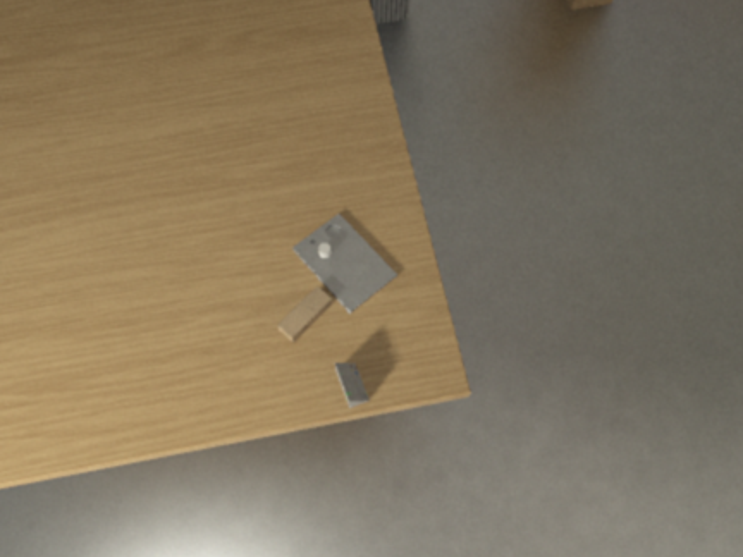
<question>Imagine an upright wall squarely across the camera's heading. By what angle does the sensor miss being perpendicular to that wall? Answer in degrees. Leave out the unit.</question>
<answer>23</answer>
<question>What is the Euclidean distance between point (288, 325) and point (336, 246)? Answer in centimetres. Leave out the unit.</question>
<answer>14.8</answer>
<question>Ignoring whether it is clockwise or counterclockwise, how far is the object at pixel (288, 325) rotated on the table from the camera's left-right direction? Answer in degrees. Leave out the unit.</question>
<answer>48</answer>
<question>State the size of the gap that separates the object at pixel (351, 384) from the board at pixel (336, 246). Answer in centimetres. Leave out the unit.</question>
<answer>7.5</answer>
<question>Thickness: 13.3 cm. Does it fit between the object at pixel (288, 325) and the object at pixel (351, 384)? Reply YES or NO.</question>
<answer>NO.</answer>
